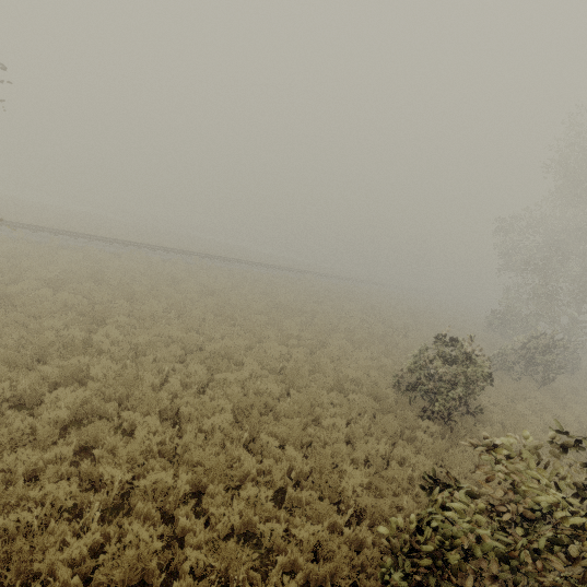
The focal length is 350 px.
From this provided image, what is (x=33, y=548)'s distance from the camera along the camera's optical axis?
4.22 meters

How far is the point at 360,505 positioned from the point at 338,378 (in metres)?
5.72

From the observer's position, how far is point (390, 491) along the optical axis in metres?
6.96

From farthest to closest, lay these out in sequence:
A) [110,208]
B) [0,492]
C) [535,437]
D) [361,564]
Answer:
[110,208], [535,437], [361,564], [0,492]

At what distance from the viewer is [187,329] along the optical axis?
12.8 meters

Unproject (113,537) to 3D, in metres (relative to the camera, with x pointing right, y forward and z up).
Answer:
(-2.49, 4.71, -3.38)

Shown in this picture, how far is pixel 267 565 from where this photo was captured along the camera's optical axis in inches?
199

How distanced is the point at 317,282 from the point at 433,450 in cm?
2961

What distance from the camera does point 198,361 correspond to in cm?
1078

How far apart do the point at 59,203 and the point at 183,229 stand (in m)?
20.7

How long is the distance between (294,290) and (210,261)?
823cm

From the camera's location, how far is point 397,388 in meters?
13.2

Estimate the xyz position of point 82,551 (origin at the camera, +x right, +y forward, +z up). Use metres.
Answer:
(-2.68, 4.32, -3.29)

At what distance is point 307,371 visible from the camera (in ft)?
38.1

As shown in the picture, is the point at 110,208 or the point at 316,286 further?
the point at 110,208

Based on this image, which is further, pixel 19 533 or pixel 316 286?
pixel 316 286

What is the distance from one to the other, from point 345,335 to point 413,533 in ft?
44.7

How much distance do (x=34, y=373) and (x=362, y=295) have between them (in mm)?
33146

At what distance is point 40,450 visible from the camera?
6.10m

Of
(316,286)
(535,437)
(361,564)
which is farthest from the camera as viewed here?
(316,286)

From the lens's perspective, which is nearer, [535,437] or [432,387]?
[432,387]

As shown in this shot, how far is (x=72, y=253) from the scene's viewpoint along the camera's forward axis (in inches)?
844

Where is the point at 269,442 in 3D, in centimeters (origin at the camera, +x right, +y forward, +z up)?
(-52, 748, -327)
